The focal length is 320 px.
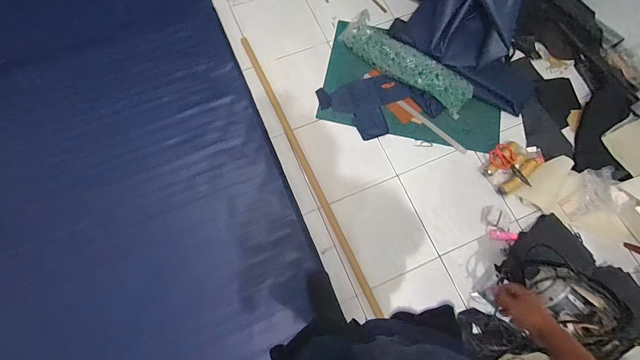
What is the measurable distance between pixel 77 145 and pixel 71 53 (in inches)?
22.26

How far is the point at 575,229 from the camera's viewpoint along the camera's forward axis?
4.658 feet

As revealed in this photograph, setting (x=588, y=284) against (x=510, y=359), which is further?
(x=510, y=359)

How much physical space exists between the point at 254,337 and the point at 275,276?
0.257m

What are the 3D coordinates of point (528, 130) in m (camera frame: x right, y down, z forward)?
(1.040, -0.249, 1.582)

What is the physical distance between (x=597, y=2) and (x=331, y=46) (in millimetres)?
1440

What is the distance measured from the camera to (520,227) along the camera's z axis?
142.2 centimetres

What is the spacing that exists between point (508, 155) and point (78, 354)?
2.070 meters

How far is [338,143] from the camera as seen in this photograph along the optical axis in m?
1.497

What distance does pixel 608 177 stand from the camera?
1.488 meters

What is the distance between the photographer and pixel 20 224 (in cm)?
136.7

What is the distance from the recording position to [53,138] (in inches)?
62.35

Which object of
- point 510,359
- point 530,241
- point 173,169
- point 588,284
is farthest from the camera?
point 173,169

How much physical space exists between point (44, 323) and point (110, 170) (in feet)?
2.269

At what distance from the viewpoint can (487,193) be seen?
58.38 inches

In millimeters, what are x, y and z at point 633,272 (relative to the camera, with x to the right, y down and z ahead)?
(1351, 399, 1372)

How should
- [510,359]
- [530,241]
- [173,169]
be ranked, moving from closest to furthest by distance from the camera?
[510,359]
[530,241]
[173,169]

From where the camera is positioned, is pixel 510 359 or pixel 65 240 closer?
pixel 510 359

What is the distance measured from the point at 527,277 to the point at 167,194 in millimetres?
1515

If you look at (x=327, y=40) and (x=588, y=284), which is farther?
(x=327, y=40)

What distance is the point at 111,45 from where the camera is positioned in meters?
1.802

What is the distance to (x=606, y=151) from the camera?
61.65 inches

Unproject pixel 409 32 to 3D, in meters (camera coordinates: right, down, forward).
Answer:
(0.469, -0.772, 1.659)
